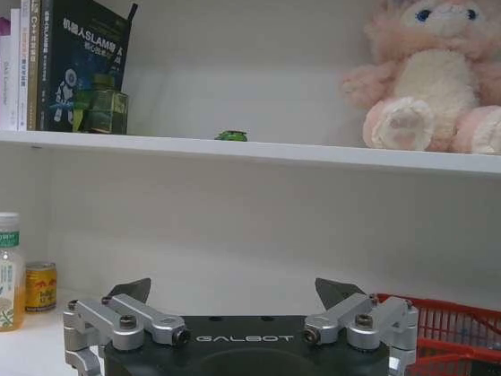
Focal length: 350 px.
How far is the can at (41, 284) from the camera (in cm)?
67.9
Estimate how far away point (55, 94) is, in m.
0.60
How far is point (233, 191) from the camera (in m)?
0.69
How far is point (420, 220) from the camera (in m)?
0.60
